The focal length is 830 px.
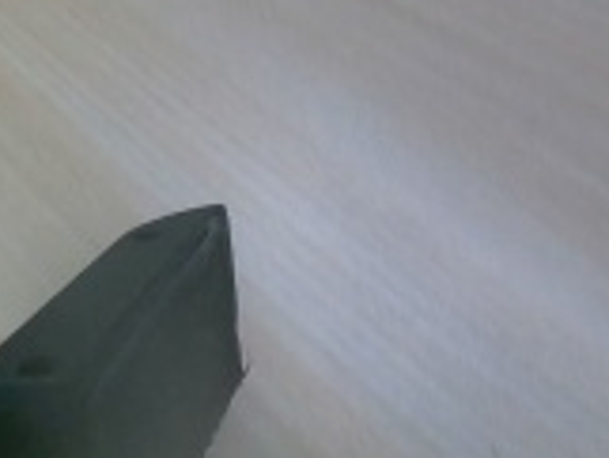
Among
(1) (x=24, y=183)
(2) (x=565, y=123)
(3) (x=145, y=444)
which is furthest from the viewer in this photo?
(1) (x=24, y=183)

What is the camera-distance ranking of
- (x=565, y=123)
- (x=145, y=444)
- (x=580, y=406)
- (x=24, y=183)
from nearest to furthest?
(x=145, y=444) → (x=580, y=406) → (x=565, y=123) → (x=24, y=183)

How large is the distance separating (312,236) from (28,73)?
0.237 ft

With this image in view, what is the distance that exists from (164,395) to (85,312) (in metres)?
0.011

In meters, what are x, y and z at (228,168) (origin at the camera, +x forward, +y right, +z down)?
(0.152, -0.013, -0.011)

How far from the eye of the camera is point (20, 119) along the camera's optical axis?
0.557 feet

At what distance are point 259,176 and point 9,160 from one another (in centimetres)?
4.8

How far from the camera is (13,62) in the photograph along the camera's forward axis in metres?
0.178

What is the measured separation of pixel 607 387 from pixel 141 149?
3.66 inches

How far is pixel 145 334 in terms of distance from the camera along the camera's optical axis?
0.261 feet

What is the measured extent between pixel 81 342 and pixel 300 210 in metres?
0.072

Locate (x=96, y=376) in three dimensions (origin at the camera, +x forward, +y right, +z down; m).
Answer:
(0.071, -0.016, 0.012)

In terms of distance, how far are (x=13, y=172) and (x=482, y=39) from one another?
90mm

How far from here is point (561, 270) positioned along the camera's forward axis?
12.6 centimetres

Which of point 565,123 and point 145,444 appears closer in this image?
point 145,444

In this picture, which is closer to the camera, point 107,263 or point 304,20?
point 107,263

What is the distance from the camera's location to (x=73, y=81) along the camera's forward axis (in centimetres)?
17.2

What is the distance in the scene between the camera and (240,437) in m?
0.127

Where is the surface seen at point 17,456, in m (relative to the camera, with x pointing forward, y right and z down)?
(0.070, -0.022, 0.017)

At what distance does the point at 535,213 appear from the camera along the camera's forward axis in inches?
5.19

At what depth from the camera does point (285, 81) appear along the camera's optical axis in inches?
6.25

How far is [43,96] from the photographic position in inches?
6.74

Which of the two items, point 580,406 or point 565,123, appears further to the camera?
point 565,123
